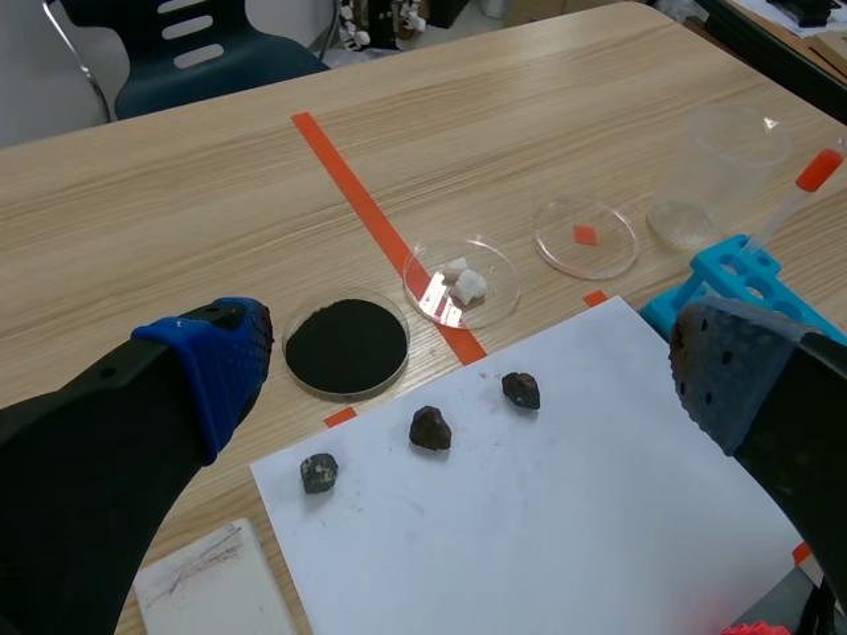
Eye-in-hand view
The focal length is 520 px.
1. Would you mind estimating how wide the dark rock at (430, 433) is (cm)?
2.4 cm
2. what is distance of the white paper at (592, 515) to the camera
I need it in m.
Roughly 0.311 m.
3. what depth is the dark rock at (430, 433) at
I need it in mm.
The dark rock at (430, 433) sits about 319 mm away.
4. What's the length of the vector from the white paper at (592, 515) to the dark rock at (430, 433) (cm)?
Just about 10.9 cm.
